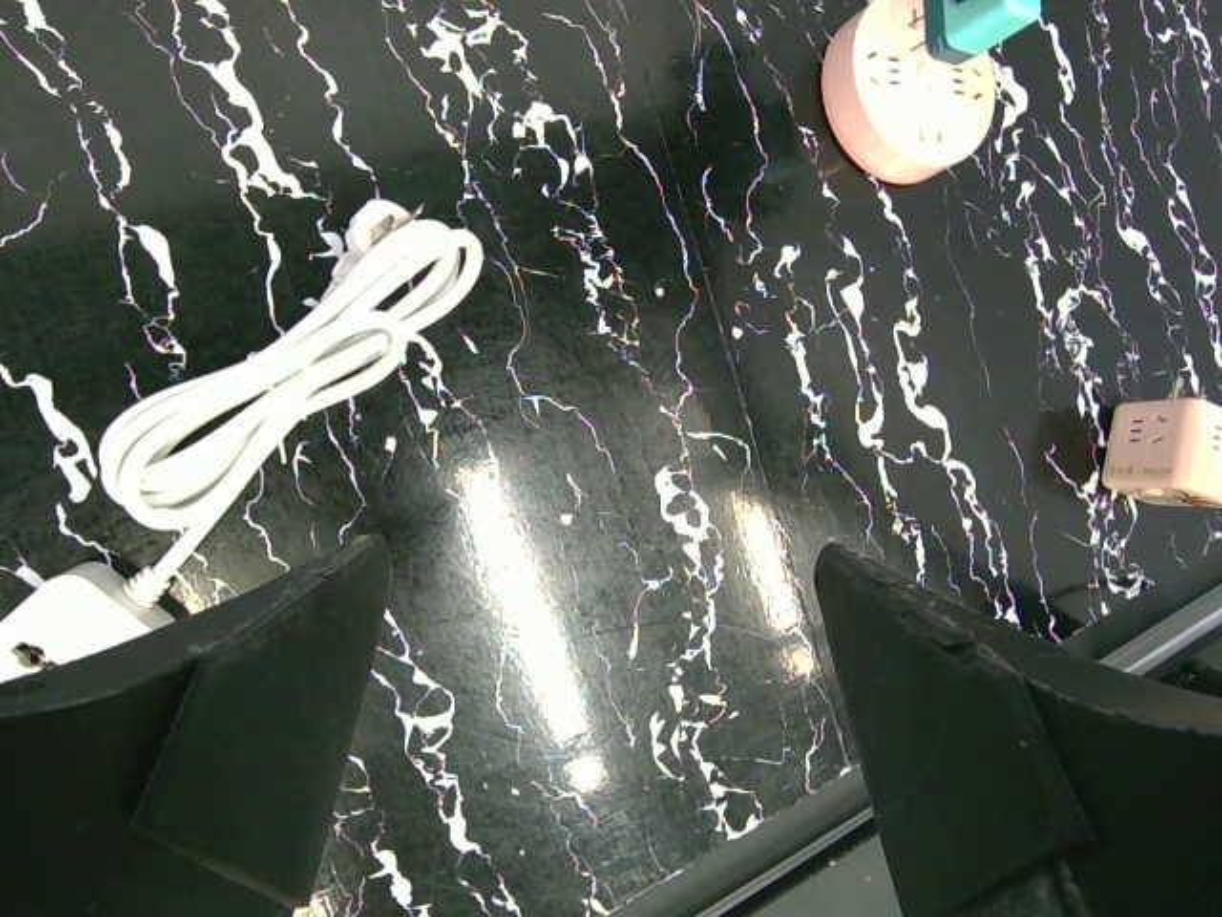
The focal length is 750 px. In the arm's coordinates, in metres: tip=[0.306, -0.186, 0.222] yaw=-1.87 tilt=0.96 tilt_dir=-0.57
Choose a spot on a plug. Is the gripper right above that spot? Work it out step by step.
Plug: at (79, 616)
Spot straight below the gripper: (446, 525)
Offset right in the picture ≈ -0.137 m
Offset up in the picture ≈ -0.032 m
Picture right, in the arm's axes = (cos(yaw), sin(yaw)) = (cos(-1.87), sin(-1.87)) = (-0.295, -0.956)
Picture up, in the arm's axes = (-sin(yaw), cos(yaw)) = (0.956, -0.295)
Move = offset right × picture right + offset up × picture up = -0.137 × (-0.295, -0.956) + (-0.032) × (0.956, -0.295) = (0.010, 0.140) m
Goal = tip + move = (0.306, -0.186) + (0.010, 0.140) = (0.316, -0.046) m
Distance to move = √(0.010² + 0.140²) = 0.140 m
Lined up (within 0.02 m)? 0.140 ≥ 0.02, so no
